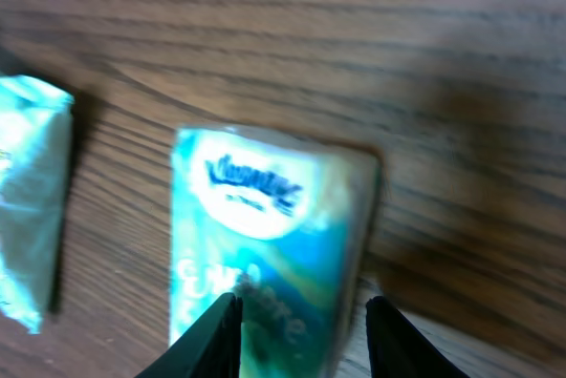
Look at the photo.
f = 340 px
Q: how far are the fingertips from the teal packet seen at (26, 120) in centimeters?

~11.6 cm

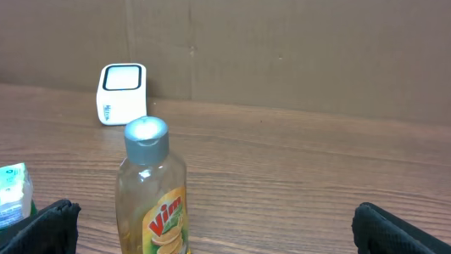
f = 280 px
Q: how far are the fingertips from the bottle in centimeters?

~11.6 cm

